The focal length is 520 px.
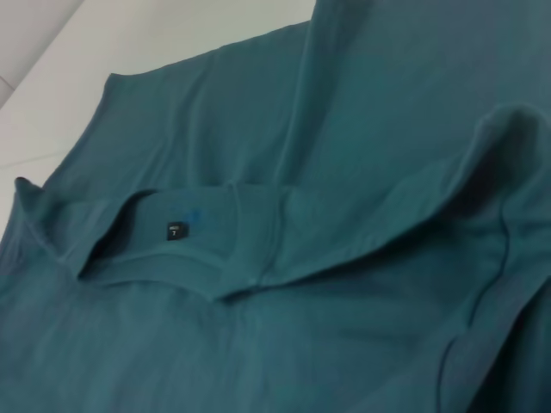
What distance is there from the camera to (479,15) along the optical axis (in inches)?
14.80

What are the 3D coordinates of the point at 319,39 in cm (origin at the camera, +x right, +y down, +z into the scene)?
(3.3, -14.3, 43.9)

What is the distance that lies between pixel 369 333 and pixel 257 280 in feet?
0.279

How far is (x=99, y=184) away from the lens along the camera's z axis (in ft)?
1.697

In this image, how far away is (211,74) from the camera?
1.789 ft

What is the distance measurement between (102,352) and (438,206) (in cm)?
23.7

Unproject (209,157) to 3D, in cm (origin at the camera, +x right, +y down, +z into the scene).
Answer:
(-6.0, -4.4, 44.0)

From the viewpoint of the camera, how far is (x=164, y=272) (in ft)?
1.212

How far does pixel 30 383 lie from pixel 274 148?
0.797 feet

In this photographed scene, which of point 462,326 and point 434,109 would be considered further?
point 434,109

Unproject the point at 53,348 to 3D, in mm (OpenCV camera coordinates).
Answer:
(-164, 101, 382)

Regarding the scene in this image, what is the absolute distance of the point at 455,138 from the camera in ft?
1.026

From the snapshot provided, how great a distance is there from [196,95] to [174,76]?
0.080 meters

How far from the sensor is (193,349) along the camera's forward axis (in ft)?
0.991

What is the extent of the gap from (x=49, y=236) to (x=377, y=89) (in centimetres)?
33.2

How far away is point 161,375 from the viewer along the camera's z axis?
0.301 metres

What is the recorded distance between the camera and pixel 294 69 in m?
0.460

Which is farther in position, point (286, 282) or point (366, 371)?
point (286, 282)

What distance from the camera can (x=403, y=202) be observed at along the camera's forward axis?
0.970 feet

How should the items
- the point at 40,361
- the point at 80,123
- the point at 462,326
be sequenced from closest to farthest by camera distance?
1. the point at 462,326
2. the point at 40,361
3. the point at 80,123

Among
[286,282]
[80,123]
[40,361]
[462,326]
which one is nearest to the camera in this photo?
[462,326]

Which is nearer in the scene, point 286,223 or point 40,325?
point 286,223

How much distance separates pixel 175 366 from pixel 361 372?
11.4 centimetres
